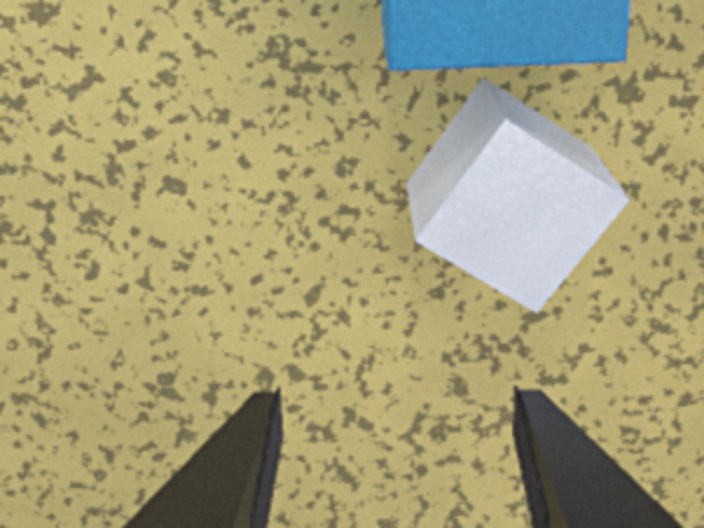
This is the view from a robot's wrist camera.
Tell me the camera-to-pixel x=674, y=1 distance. approximately 22.8 centimetres
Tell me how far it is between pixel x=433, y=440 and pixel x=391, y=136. approximately 10.4 centimetres
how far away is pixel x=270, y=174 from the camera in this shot approximately 25.1 centimetres
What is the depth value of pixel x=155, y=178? approximately 25.1 centimetres
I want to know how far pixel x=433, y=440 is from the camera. approximately 29.3 centimetres
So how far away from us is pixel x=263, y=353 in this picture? approximately 27.8 centimetres
